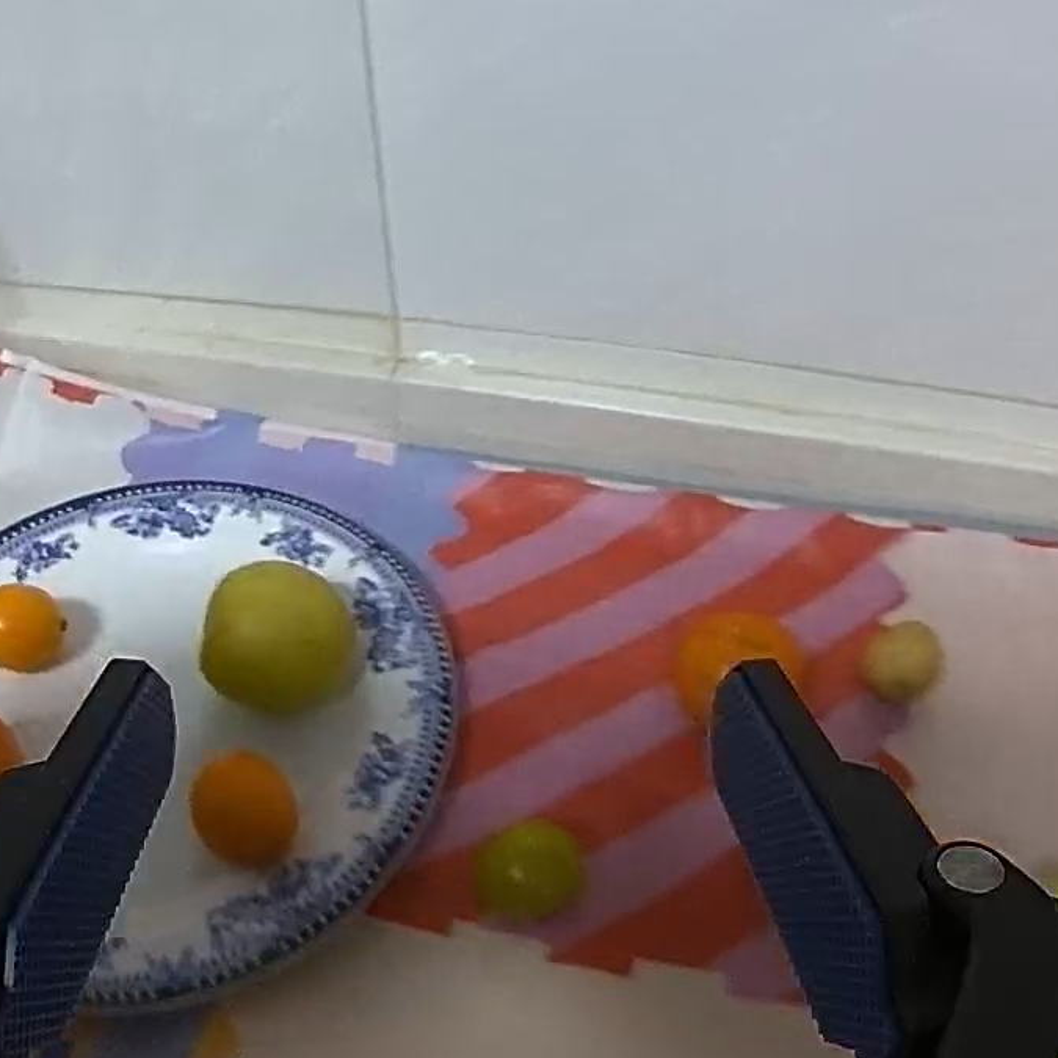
<question>If the camera swivels sideways, in which direction, right or left, does the orange fruit near [240, 793] get centred before it is lost?</question>
<answer>left</answer>
<question>If the image were mistakenly rotated 180 degrees, which side of centre would the blue-patterned white plate near [135, 560] land on, right or left?</question>
<answer>right</answer>
<question>If a reach ended at the yellow fruit near [902, 659] instead of the big yellow-green fruit near [275, 630], which way must the arm go to fix it, left or right?</question>
<answer>left</answer>
<question>With x growing to the right, is centre_x minus the yellow fruit near [902, 659]'s x greater than zero?</question>
<answer>no</answer>
